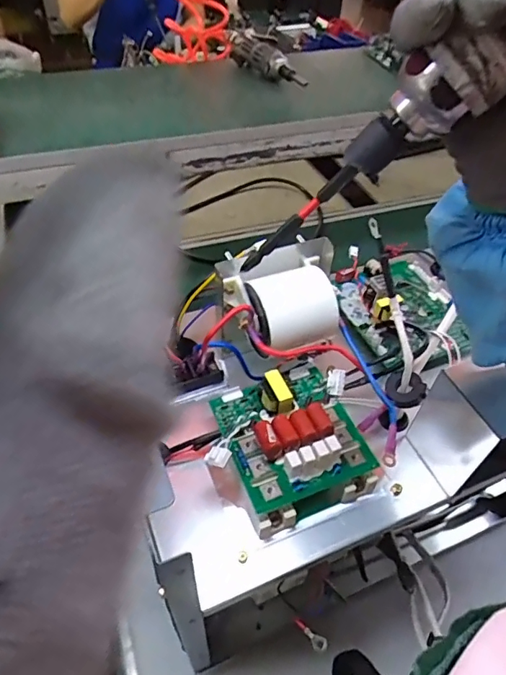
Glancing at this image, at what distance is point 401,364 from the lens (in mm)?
460

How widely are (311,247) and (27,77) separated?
510mm

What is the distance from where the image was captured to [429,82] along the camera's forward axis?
20.2 centimetres

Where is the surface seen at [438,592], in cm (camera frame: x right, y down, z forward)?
(23.4, 32.2, 60.4)

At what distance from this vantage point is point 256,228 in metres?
1.130

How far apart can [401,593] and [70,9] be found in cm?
147.2

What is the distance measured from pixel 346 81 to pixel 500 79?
0.712 metres

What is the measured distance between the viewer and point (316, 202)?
0.824 ft

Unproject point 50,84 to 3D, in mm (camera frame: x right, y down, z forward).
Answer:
(-292, -366, 692)

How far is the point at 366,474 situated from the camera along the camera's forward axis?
423 mm

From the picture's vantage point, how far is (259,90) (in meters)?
0.758

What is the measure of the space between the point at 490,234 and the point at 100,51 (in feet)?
5.124

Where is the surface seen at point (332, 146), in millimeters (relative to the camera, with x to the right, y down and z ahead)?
(121, -290, 728)

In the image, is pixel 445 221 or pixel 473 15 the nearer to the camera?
pixel 473 15

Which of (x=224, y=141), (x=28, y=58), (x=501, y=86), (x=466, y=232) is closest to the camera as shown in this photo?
(x=501, y=86)

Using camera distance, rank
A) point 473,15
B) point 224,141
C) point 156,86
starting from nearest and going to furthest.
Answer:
point 473,15, point 224,141, point 156,86

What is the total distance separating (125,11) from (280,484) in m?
1.349

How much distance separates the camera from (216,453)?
384 millimetres

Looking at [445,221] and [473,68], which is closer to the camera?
[473,68]

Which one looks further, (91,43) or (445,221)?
(91,43)

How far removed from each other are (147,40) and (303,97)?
79.9cm

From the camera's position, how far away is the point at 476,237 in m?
0.278

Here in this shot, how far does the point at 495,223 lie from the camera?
0.261m
